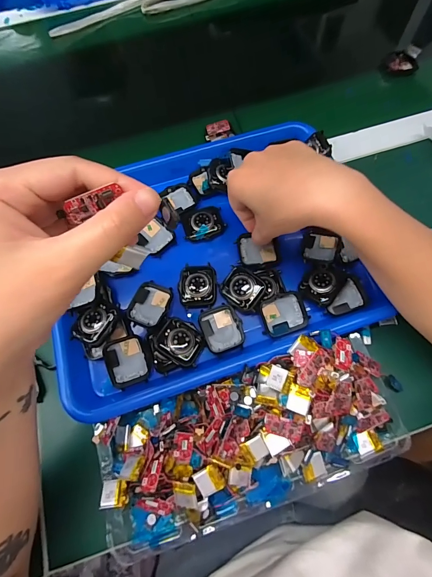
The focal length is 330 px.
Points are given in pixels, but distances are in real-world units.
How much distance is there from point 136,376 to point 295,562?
18.7 cm

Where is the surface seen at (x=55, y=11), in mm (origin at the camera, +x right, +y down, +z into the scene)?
(-271, -469, 518)

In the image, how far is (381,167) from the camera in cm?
39.0

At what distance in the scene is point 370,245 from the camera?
23.5 cm

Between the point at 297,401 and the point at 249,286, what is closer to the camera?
the point at 297,401

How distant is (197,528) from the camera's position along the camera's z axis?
289 mm

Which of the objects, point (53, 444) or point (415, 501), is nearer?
point (53, 444)

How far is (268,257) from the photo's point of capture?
1.109 ft

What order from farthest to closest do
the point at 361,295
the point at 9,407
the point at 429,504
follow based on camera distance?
the point at 429,504
the point at 361,295
the point at 9,407

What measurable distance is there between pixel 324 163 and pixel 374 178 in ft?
0.66

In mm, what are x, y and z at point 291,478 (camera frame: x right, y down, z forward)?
(65, 159, 299)

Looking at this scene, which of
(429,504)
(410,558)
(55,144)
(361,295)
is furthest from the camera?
(55,144)

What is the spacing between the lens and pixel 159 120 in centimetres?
104.0

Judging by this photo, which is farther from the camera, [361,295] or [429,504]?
[429,504]

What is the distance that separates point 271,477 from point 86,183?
0.28 meters

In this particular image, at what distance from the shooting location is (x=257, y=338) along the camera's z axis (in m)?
0.32

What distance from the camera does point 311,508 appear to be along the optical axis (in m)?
0.40

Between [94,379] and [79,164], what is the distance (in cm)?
22.8

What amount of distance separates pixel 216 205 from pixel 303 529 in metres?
0.36

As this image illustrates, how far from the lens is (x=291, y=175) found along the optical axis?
9.34 inches

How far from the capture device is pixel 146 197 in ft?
0.51

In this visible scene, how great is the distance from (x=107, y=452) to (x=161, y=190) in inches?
10.21

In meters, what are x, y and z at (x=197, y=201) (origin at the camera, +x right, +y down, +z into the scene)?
(-0.020, -0.100, 0.365)
